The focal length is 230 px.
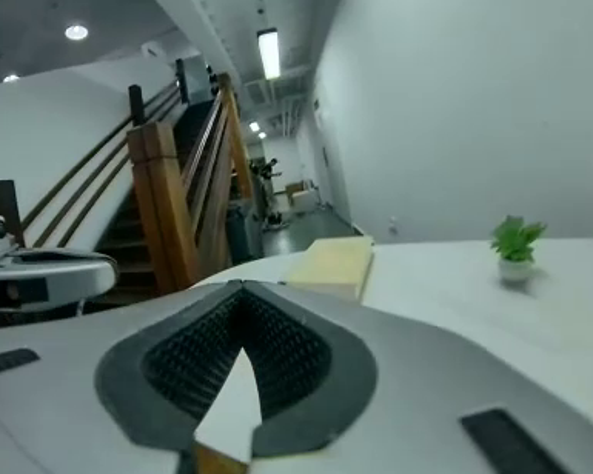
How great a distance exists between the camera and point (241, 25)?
70.39 inches

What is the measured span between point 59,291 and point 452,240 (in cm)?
142.6

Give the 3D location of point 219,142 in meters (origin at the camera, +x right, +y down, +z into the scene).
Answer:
(-0.745, -0.916, 2.041)

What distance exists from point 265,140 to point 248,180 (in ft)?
5.531

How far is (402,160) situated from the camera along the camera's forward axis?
1.451 m

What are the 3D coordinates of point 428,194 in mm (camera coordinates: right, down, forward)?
(759, -204, 1273)

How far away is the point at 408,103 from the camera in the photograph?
3.722 ft

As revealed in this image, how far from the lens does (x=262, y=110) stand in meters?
4.003

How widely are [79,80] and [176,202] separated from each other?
2489 mm

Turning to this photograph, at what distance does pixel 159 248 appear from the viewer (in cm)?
91.3

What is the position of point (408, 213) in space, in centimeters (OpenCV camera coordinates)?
(77.2, -13.5, 158.0)

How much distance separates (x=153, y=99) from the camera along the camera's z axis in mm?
2750

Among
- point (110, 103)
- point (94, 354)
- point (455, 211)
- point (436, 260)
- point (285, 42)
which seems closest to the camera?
point (94, 354)

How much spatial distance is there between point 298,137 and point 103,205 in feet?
11.639

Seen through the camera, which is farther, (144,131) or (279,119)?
(279,119)

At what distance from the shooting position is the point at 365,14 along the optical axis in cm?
107.1

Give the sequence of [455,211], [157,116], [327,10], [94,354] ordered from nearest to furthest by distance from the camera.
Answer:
[94,354]
[455,211]
[327,10]
[157,116]

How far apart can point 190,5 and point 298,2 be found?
123.2 centimetres

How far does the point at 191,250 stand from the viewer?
3.297 feet

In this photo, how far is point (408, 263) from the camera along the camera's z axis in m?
0.564

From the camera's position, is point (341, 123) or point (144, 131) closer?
point (144, 131)

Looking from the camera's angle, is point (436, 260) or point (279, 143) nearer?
point (436, 260)

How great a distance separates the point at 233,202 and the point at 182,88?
338.9 centimetres
